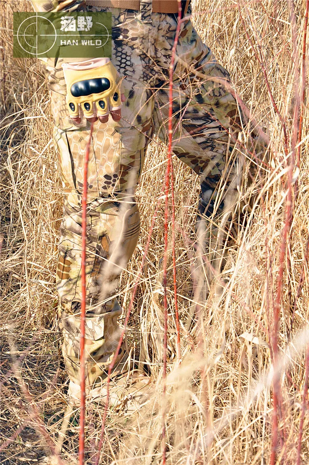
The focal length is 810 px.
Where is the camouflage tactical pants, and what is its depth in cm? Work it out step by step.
Pixel: (125, 166)
Opposite edges: (69, 375), (186, 21)
Apparent size = sqrt((186 - 69)**2 + (375 - 21)**2) = 373 px
True size ~ 96.5 cm
Depth = focal length * true size / apparent size = 810 * 96.5 / 373 = 209.6 cm
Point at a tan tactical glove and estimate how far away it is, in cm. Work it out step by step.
Pixel: (93, 89)
Opposite edges: (80, 61), (106, 121)
Apparent size = sqrt((106 - 80)**2 + (121 - 61)**2) = 65 px
True size ~ 15.1 cm
Depth = focal length * true size / apparent size = 810 * 15.1 / 65 = 188.2 cm
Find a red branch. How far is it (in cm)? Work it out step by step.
Pixel: (165, 224)
Opposite edges: (165, 462), (178, 0)
Apparent size = sqrt((178 - 165)**2 + (462 - 0)**2) = 462 px
True size ~ 98.9 cm
Depth = focal length * true size / apparent size = 810 * 98.9 / 462 = 173.4 cm
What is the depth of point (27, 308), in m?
2.634
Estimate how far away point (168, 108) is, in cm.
213.7
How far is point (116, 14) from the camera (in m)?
1.911
